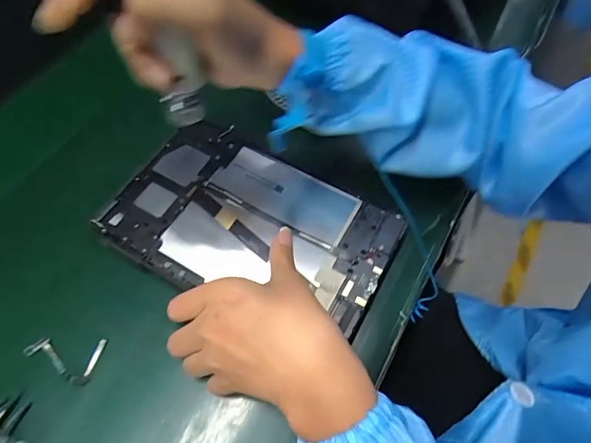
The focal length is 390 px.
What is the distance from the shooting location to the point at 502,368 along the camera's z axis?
36.3 centimetres

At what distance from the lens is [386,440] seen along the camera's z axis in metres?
0.207

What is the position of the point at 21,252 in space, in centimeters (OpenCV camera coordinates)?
(-31.8, 3.6, 45.5)

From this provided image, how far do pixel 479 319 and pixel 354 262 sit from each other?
0.239 metres

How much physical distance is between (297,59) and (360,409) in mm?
219

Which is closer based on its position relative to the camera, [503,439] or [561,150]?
[561,150]

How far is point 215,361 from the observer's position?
25.9cm

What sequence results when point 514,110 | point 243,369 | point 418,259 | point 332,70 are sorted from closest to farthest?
1. point 243,369
2. point 332,70
3. point 514,110
4. point 418,259

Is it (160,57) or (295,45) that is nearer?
(160,57)

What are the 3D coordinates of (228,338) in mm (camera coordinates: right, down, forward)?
(-43, 75, 251)

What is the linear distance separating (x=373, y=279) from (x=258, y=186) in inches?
5.35

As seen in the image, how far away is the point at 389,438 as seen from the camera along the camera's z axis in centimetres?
20.8

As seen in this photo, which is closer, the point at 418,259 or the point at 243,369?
the point at 243,369

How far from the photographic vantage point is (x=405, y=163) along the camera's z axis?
33.3 centimetres

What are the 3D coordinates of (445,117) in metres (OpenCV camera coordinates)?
(0.121, -0.084, 0.316)

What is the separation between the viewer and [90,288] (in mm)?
490

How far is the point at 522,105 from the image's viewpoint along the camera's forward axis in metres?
0.303

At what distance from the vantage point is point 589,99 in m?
0.275

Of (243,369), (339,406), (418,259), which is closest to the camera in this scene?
(339,406)

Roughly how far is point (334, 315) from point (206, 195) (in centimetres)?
15.9

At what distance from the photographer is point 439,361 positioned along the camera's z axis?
1.486 feet

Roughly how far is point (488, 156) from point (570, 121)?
5.8cm

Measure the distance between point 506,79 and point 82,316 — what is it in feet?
1.703
